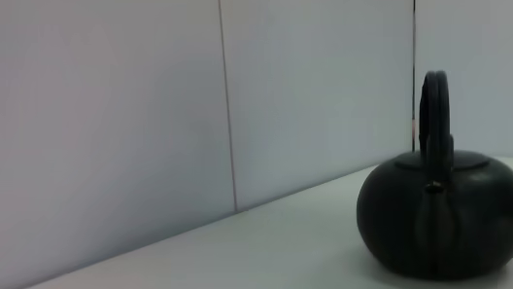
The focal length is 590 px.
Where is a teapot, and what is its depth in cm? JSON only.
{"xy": [443, 212], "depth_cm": 39.1}
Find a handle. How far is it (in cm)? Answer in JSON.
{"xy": [434, 137], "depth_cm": 42.4}
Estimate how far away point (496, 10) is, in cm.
84.5
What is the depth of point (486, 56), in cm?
87.3
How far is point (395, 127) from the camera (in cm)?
93.2
